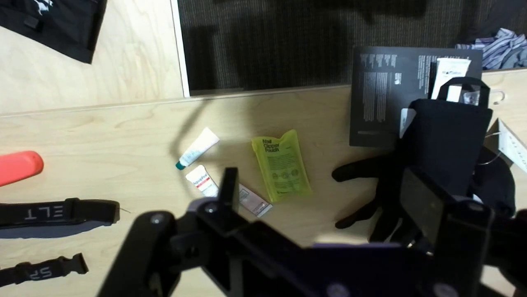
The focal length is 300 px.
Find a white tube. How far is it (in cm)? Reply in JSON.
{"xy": [199, 147], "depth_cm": 40.9}
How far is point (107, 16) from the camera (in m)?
0.435
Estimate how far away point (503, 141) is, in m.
0.365
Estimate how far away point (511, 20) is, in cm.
106.8
